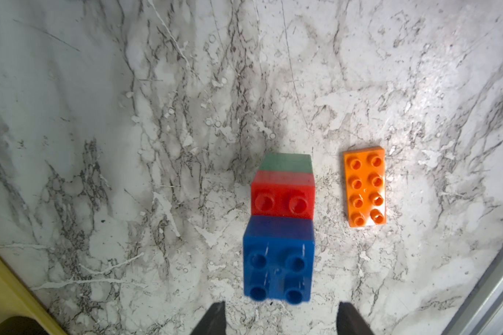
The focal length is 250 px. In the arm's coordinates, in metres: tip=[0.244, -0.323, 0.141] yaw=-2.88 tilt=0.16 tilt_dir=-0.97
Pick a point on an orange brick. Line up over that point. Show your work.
Orange brick: at (365, 169)
Going straight down, the gripper lands at: (278, 293)
Error right in the image: about 0.065 m
Error up in the image: about 0.021 m
Image right, in the arm's axes = (cos(yaw), sin(yaw)) = (cos(-2.88), sin(-2.88)) = (-0.966, -0.259)
Image up, in the arm's axes = (-sin(yaw), cos(yaw)) = (0.259, -0.966)
Move = error right * image right + error up * image up = 0.065 * (-0.966, -0.259) + 0.021 * (0.259, -0.966) = (-0.057, -0.037) m
Goal = tip + move = (0.244, -0.323) + (-0.057, -0.037) = (0.187, -0.360) m
Distance to move = sqrt((-0.057)^2 + (-0.037)^2) = 0.068 m
Already lined up (within 0.02 m)? 0.068 >= 0.02, so no
